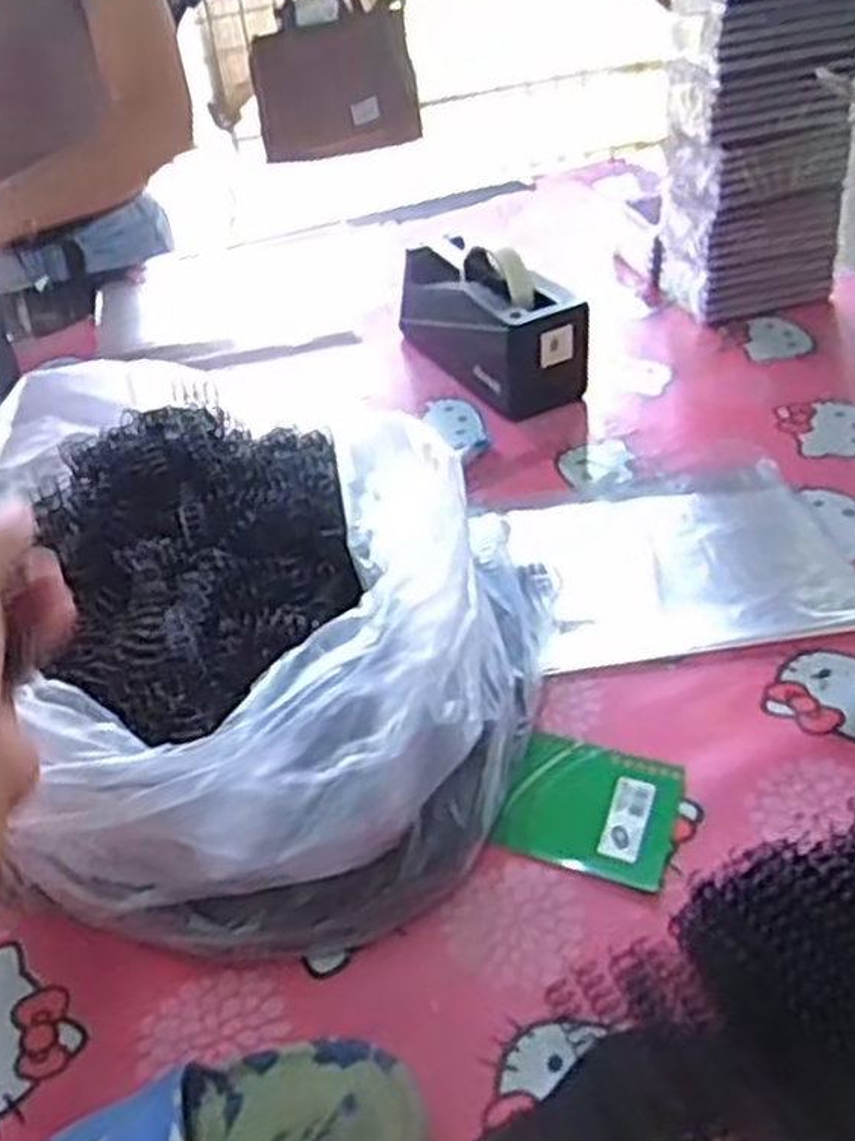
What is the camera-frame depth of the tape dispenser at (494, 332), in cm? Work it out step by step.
Opposite edges: (404, 256), (586, 388)
Real size across the view ≈ 19.7 cm
Size in pixels = √((586 − 404)² + (388 − 256)²) = 225 px
Focal length ≈ 1050 px
Distance from the camera = focal length × real size ÷ size in pixels = 1050 × 19.7 ÷ 225 = 91.9 cm
